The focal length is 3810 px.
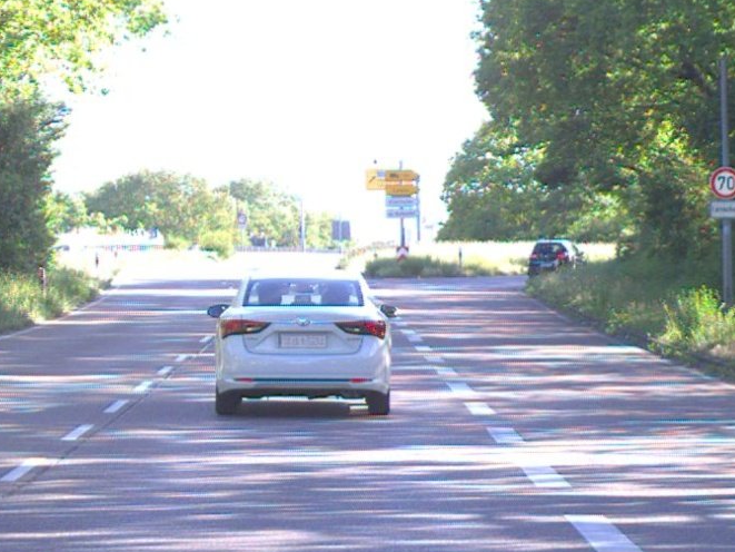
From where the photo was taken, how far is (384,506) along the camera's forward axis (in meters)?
25.9

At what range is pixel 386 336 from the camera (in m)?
37.2

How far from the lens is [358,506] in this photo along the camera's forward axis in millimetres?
25933

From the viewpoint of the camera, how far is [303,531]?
2343cm

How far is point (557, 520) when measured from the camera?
24.6m

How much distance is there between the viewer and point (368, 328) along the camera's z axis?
37.1m

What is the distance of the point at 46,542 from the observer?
73.1 feet

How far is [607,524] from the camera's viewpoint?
78.7ft
